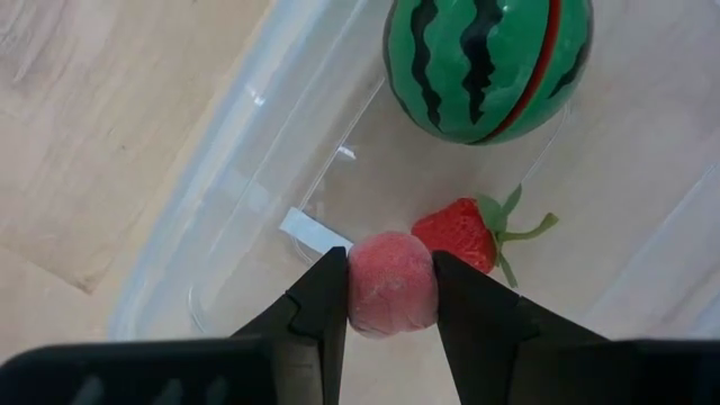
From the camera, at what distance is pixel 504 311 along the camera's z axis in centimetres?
6.8

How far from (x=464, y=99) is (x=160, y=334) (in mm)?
174

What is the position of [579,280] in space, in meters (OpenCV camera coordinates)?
(0.103, 0.035, 0.172)

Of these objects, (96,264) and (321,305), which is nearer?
(321,305)

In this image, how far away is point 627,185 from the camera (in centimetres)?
16.2

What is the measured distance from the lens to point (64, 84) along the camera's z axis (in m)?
0.15

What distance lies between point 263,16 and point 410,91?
0.08 meters

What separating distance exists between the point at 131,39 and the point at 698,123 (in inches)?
9.52

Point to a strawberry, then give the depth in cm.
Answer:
(460, 234), 14.1 cm

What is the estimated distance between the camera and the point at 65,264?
0.551 feet

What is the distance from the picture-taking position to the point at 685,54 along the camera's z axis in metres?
0.15

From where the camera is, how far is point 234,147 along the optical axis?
0.515ft

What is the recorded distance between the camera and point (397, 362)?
0.18m

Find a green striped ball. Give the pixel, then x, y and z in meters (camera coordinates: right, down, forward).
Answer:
[487, 68], at (0.032, -0.036, 0.093)

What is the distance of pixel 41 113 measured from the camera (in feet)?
0.50

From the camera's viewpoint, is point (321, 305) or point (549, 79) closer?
point (321, 305)

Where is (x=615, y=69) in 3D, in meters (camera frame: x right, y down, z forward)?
(0.106, -0.057, 0.151)

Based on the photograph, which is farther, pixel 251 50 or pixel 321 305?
pixel 251 50

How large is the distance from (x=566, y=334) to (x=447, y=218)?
89 mm
